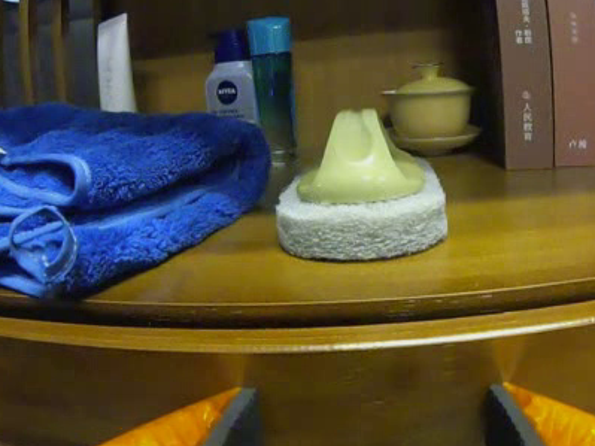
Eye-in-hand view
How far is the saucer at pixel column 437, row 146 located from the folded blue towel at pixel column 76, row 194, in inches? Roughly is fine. That's roughly 11 inches.
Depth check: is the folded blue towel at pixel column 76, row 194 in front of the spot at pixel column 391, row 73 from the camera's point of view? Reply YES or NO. YES
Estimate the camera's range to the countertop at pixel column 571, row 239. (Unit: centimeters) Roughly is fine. That's 17 centimeters.
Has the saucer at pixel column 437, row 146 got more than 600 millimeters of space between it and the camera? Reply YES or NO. NO
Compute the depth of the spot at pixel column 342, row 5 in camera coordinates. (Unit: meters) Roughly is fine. Roughly 0.44 meters.
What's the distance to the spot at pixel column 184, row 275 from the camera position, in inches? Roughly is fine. Approximately 8 inches.
